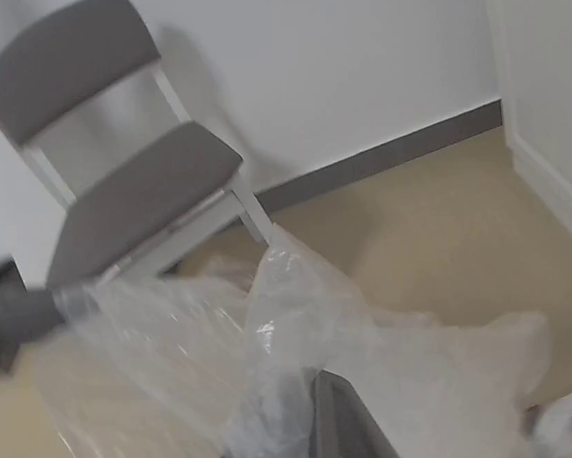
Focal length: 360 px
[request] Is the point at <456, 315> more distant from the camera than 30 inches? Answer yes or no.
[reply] no
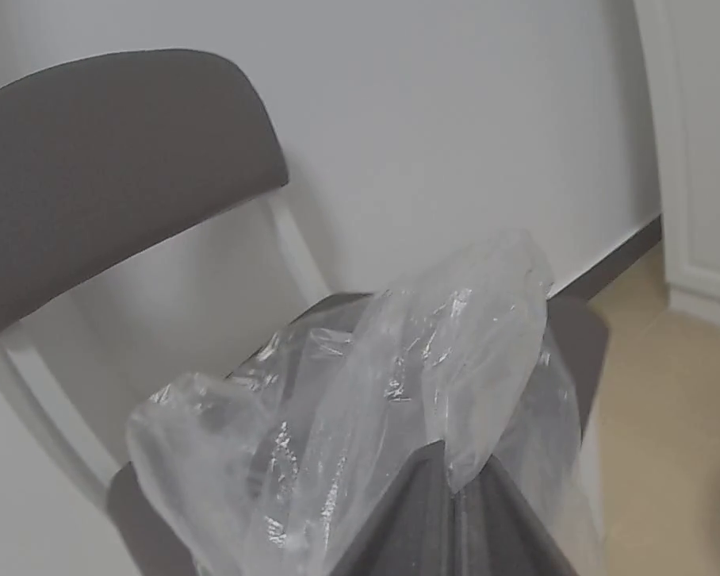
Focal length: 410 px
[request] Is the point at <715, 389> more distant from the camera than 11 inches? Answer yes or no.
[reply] yes
